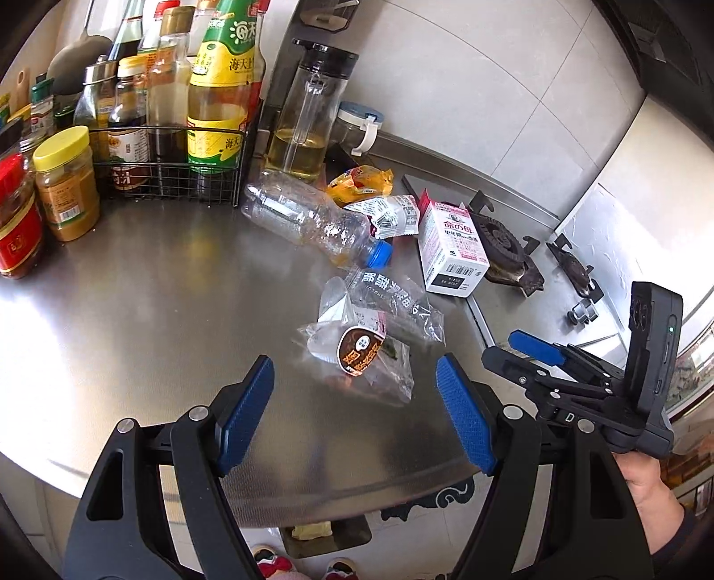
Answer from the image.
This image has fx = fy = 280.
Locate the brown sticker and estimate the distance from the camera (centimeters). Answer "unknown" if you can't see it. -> column 357, row 352, 19.4cm
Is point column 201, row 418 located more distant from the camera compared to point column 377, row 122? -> no
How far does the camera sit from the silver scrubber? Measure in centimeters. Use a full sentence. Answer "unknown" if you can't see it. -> unknown
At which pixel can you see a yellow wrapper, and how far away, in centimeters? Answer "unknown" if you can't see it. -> column 359, row 180, 31.5cm
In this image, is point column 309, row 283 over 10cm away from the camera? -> yes
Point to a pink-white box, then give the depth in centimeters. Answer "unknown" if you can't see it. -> column 450, row 247, 28.4cm
